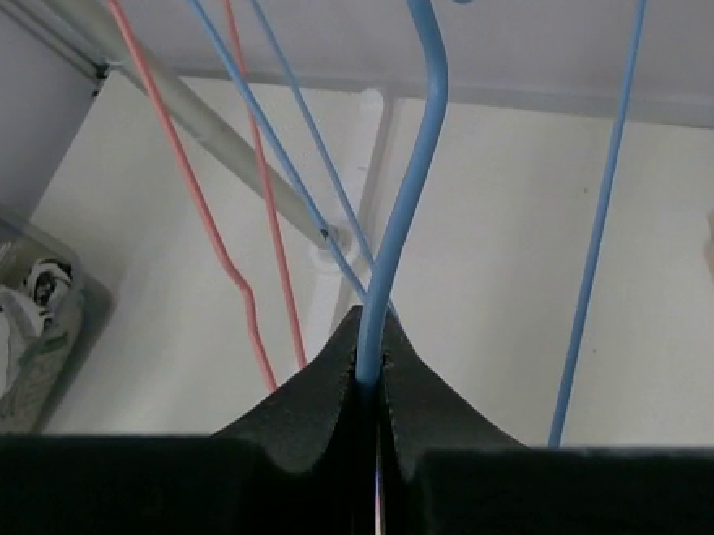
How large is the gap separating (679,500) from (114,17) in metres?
0.367

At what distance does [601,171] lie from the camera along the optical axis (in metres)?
0.563

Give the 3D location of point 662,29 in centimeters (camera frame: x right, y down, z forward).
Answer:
(24.6, -19.1, 48.8)

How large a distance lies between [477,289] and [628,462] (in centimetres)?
55.0

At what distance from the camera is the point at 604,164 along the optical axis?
0.564 meters

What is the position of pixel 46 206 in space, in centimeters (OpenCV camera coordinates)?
(-43.0, -8.5, 89.1)

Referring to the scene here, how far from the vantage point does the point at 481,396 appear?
541 mm

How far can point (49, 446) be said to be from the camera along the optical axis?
36 mm

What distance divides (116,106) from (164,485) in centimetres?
96.6

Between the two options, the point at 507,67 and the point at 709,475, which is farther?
the point at 507,67

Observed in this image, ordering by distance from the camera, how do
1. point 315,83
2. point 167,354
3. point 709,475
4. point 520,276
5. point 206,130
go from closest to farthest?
point 709,475 < point 206,130 < point 520,276 < point 167,354 < point 315,83

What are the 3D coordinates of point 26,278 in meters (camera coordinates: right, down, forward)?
(-0.393, 0.012, 0.772)

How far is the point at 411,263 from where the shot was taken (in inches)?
24.17

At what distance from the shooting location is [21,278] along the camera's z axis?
2.775 ft

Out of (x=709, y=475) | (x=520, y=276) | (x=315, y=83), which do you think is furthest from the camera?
(x=315, y=83)

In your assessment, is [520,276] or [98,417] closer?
[520,276]

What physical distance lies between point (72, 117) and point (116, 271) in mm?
350

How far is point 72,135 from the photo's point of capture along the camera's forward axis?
999mm

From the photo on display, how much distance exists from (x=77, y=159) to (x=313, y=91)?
378mm

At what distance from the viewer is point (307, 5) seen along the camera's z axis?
25.01 inches

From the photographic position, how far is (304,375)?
0.103 m

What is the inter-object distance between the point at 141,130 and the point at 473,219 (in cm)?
49.9

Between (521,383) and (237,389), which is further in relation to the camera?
(237,389)
